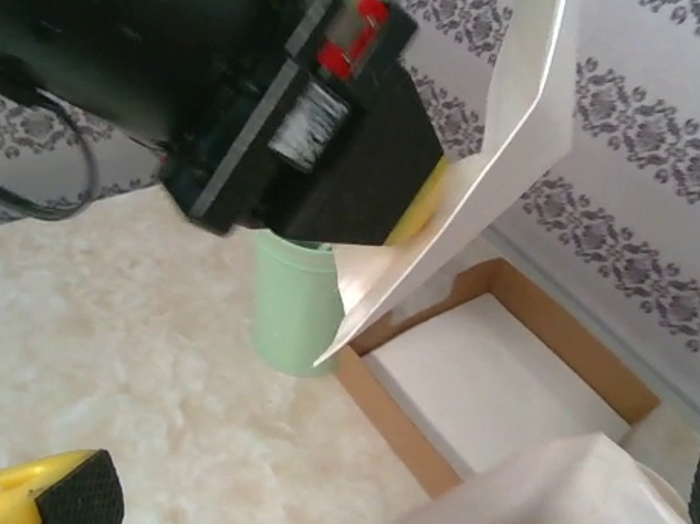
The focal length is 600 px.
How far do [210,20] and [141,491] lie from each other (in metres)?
0.411

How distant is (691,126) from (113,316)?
21.89 inches

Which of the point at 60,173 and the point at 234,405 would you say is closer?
the point at 234,405

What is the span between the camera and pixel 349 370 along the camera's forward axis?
0.525 meters

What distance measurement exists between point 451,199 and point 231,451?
0.368 meters

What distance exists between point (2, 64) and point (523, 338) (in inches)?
21.50

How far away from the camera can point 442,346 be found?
58.2 centimetres

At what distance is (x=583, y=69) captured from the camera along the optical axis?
59.1 centimetres

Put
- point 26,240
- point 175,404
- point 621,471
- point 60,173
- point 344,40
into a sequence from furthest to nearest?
1. point 60,173
2. point 26,240
3. point 175,404
4. point 621,471
5. point 344,40

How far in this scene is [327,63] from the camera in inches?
5.29

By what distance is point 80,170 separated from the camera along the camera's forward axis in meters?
0.708

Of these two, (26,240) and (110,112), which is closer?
(110,112)

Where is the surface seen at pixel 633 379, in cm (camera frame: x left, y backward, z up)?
(-25.9, -52.9, -10.8)

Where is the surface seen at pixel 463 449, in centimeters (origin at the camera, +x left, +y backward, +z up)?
(-9.7, -50.6, -16.0)

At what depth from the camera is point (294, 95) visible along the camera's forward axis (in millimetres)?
132

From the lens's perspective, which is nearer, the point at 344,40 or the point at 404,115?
the point at 344,40

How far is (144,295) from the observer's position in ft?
1.947

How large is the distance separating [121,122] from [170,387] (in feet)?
1.356

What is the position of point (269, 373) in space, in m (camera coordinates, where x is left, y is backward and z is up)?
(0.071, -0.549, -0.100)

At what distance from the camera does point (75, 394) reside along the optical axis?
509mm

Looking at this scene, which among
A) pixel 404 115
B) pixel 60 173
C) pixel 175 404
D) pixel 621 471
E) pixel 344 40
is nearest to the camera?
pixel 344 40

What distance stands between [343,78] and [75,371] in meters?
0.469

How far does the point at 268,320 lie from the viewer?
0.518m
